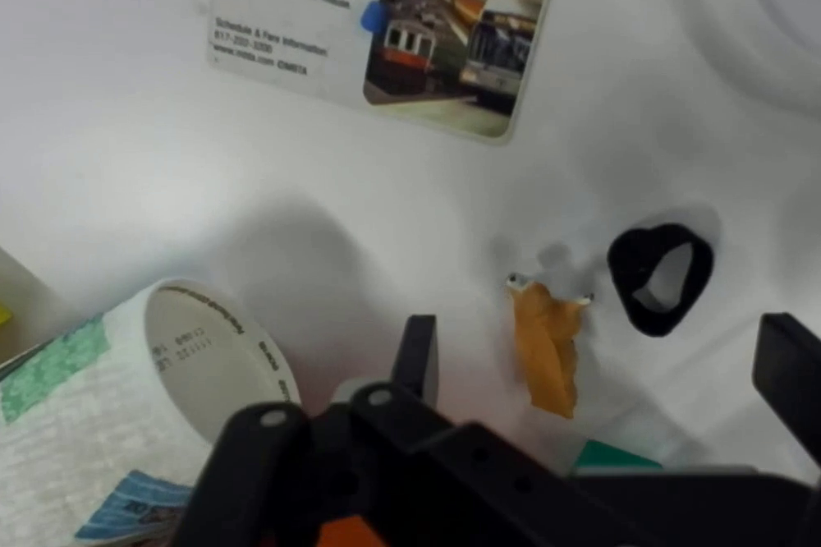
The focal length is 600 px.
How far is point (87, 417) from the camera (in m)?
0.138
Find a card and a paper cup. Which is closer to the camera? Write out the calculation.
Card: at (433, 71), depth ≈ 16.5 cm
Paper cup: at (90, 429), depth ≈ 13.8 cm
Compare the depths: 13.8 < 16.5
Closer to the camera: paper cup
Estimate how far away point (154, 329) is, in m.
0.150
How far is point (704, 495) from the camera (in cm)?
9.1
